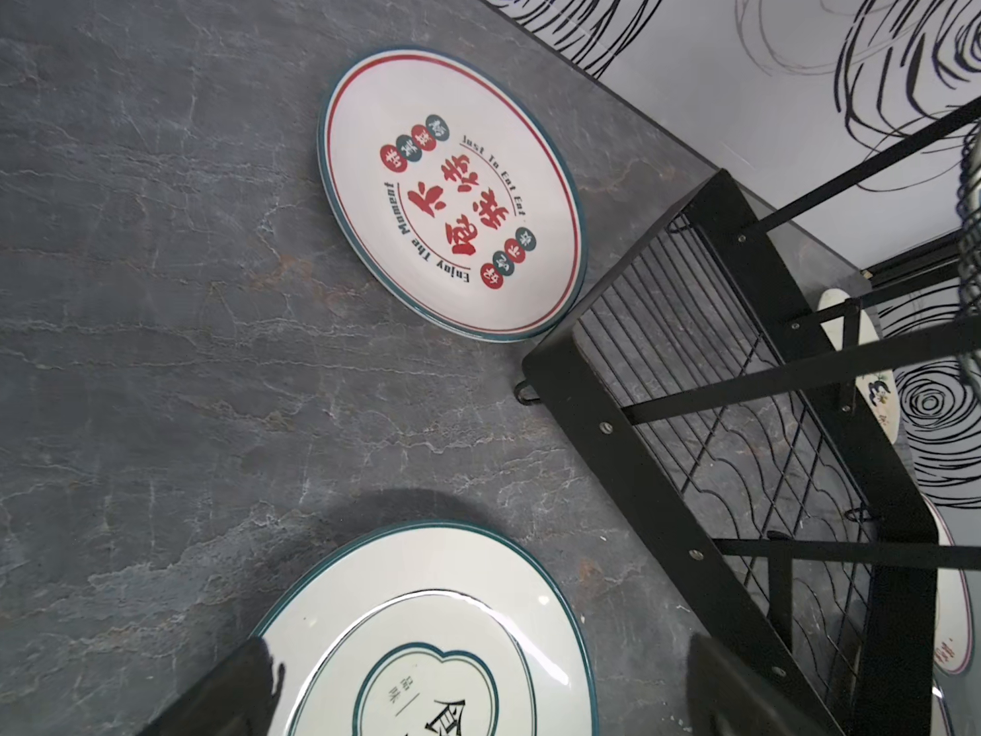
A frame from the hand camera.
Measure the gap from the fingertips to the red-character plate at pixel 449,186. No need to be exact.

29 cm.

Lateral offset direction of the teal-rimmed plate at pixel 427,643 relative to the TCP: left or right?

Left.

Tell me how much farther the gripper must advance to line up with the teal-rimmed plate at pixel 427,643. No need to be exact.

10 cm.

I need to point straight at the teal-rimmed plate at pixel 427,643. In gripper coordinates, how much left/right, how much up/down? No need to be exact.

Left by 3 cm, then down by 13 cm.

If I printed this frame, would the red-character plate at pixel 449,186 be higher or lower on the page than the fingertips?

Higher.

